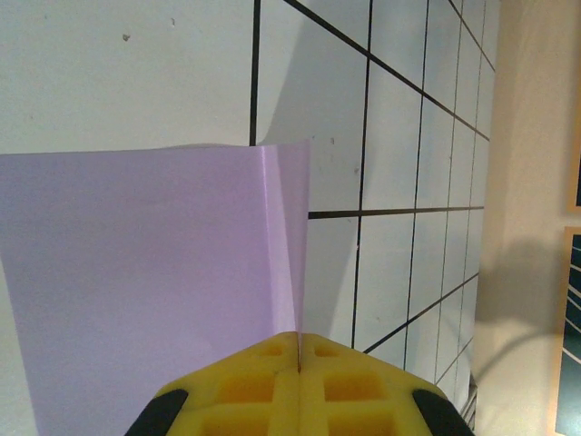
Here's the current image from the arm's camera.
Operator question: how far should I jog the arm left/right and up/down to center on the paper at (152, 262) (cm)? Left 4.8 centimetres and up 0.6 centimetres.
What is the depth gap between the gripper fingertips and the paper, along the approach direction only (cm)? 3.3 centimetres.
